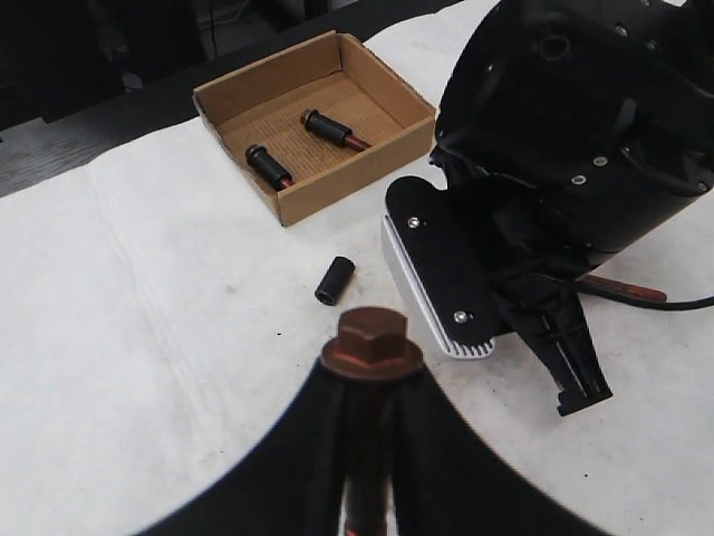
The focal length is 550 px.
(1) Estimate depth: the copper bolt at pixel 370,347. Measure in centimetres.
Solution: 10.5
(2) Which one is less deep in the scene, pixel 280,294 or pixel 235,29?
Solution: pixel 280,294
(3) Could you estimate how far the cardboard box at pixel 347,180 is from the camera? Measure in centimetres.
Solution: 44.4
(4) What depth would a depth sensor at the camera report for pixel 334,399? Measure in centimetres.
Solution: 9.6
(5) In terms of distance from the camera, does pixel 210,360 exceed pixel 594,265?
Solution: yes
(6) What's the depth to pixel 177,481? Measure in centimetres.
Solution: 33.1
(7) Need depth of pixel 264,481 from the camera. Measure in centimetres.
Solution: 7.1
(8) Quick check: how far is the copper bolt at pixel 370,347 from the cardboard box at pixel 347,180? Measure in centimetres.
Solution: 34.6
